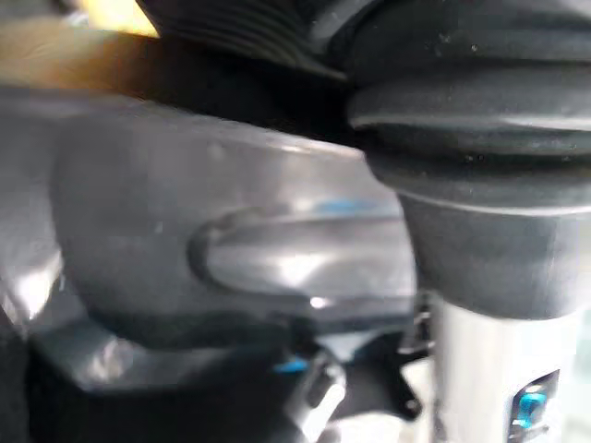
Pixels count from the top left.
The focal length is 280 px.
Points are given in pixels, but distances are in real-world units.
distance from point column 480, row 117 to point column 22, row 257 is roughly 0.133 m
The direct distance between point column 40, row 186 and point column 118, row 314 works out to 0.057 m.
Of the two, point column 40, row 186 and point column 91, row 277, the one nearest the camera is point column 40, row 186.
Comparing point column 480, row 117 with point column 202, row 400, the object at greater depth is point column 202, row 400.
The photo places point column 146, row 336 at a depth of 0.121 m.
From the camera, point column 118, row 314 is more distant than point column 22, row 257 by 0.024 m.
